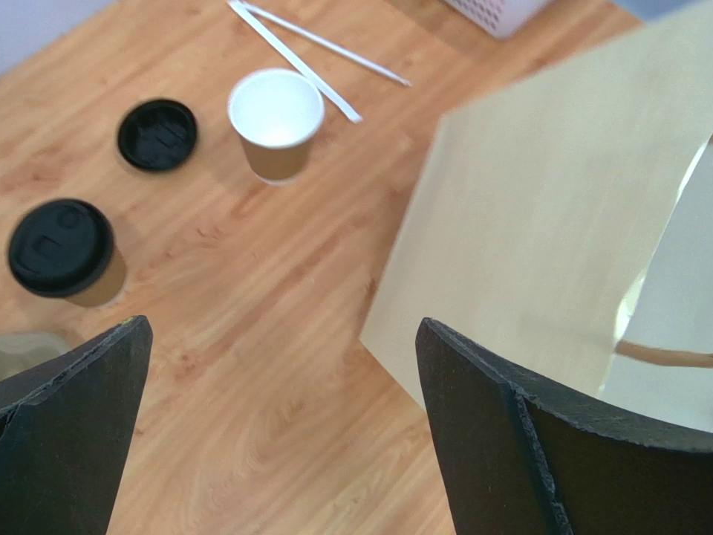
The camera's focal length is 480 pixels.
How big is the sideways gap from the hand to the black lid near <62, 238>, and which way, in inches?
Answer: It comes to 7.3 in to the left.
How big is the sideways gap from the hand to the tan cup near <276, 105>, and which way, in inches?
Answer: It comes to 0.4 in to the left.
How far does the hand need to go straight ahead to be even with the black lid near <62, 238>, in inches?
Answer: It's 7.6 in.
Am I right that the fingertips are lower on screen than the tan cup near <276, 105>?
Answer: Yes.
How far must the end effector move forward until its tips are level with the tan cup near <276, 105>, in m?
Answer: 0.331 m in the pointing direction.
